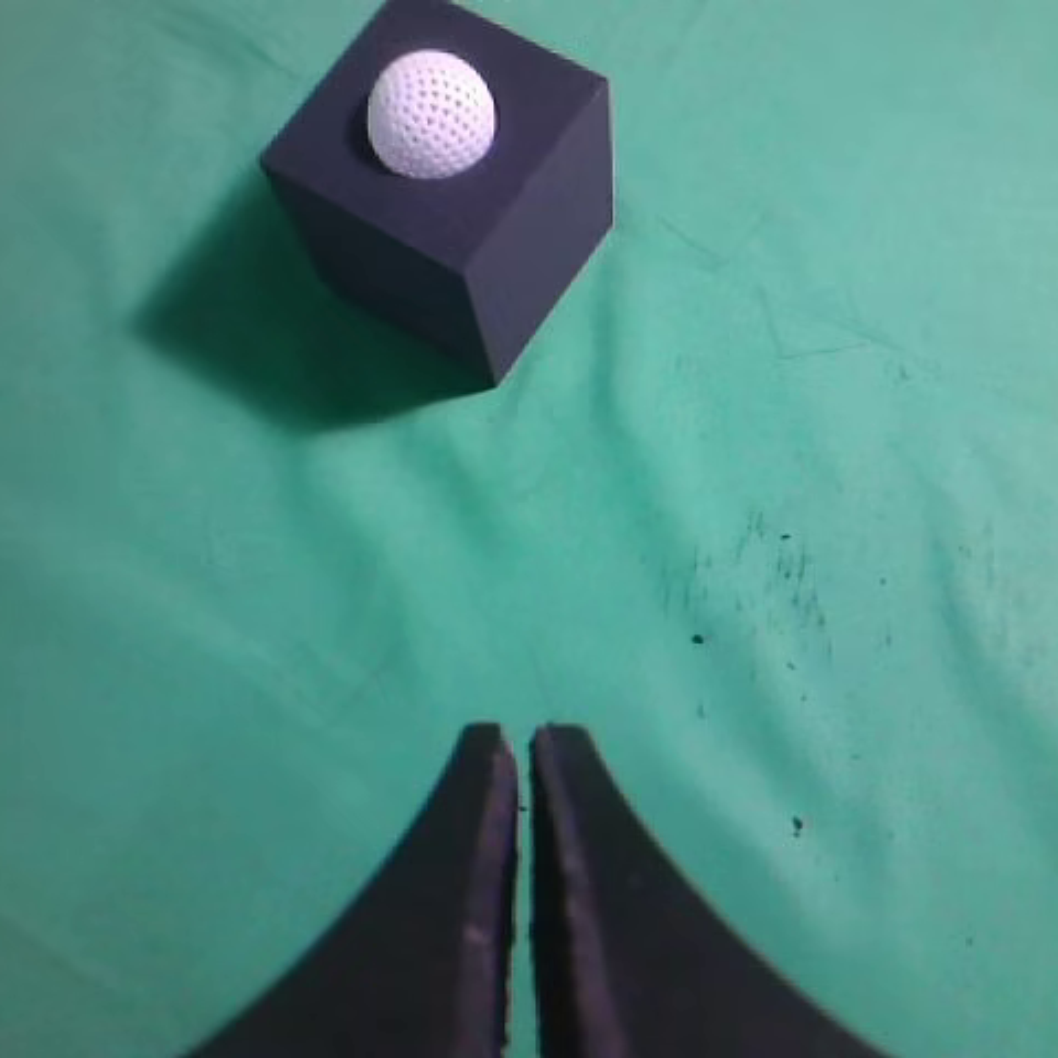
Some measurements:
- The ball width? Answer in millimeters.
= 39
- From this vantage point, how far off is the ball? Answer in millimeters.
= 331
